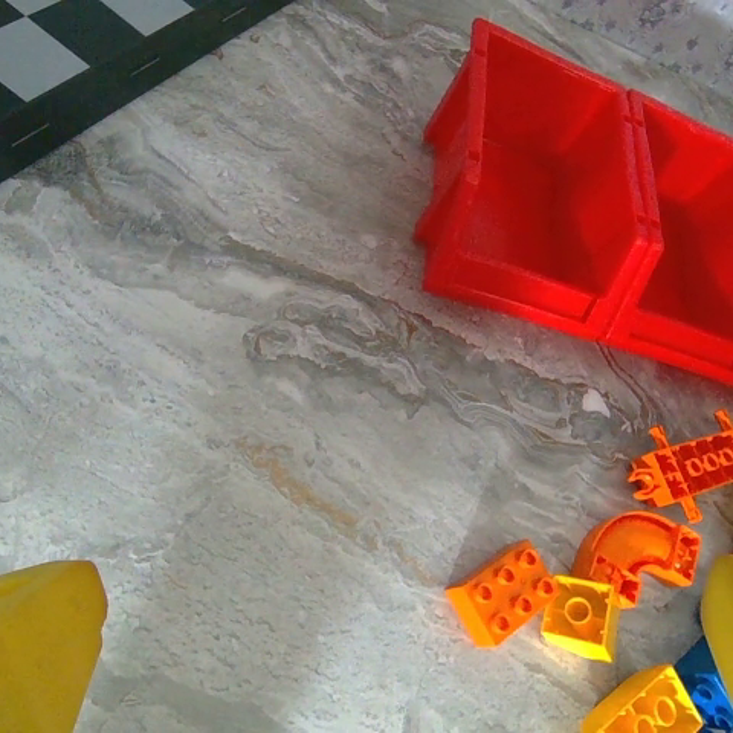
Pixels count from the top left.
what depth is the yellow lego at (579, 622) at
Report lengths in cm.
About 30.0 cm.
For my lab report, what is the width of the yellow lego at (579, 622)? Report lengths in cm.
That'd be about 3.5 cm.
